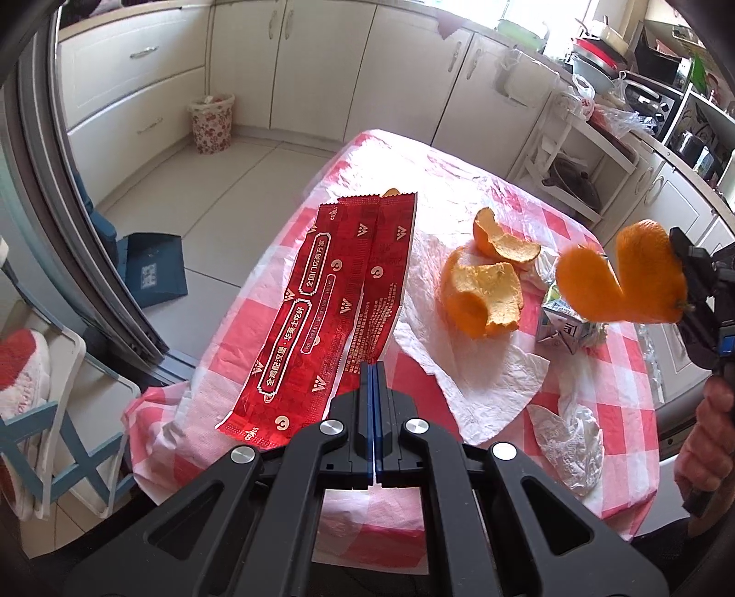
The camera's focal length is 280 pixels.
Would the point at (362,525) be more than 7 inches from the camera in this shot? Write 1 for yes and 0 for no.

0

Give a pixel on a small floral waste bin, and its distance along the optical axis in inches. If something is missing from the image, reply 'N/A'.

(211,121), 35.5 inches

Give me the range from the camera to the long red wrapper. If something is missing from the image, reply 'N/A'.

5.6 inches

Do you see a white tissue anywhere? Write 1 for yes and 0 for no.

1

